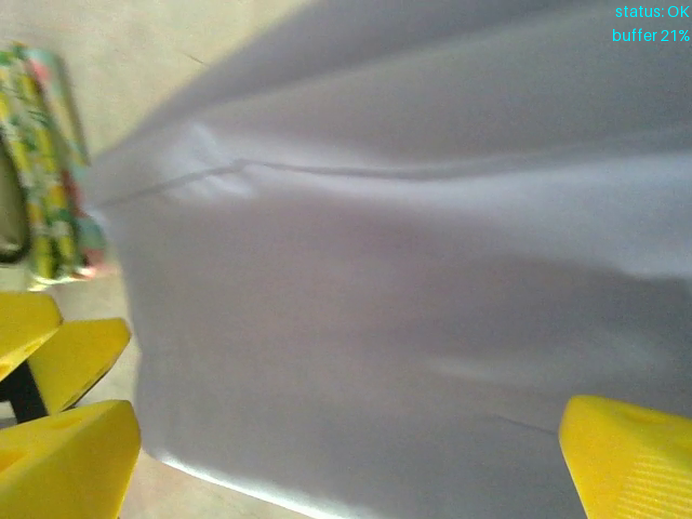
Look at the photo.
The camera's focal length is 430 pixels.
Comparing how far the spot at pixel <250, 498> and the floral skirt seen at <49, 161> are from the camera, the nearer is the spot at pixel <250, 498>.
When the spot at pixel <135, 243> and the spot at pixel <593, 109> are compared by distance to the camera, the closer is the spot at pixel <593, 109>.
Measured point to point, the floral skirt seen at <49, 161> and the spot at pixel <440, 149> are 33.9 centimeters apart.
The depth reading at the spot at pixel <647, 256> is 11.1 centimeters.
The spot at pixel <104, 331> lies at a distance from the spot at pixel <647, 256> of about 27.4 centimeters.
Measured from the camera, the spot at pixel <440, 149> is 14.4 centimeters away.
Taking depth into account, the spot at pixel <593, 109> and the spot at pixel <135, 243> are 31.8 centimeters apart.
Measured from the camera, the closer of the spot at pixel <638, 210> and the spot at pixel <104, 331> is the spot at pixel <638, 210>.
